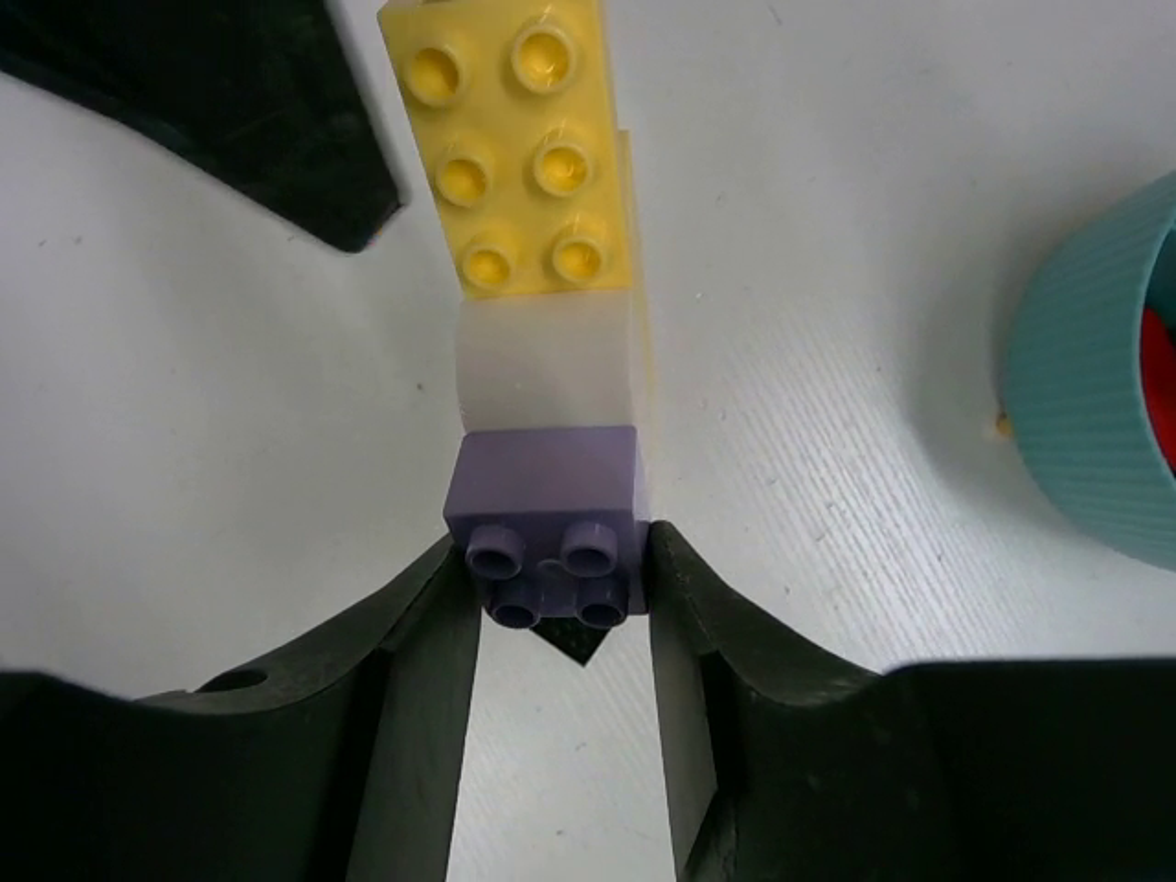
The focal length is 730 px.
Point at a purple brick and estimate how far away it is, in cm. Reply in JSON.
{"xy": [544, 506], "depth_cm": 11.8}
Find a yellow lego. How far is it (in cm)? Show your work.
Pixel: (504, 78)
Edge pixels: (421, 156), (615, 129)
Size in pixels = √((615 − 421)² + (156 − 129)²) = 196 px
Physical size ≈ 3.1 cm
Depth = focal length × physical size ÷ size in pixels = 730 × 3.1 ÷ 196 = 11.5 cm
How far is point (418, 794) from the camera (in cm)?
9.0
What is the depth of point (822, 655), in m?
0.081
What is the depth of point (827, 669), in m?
0.075
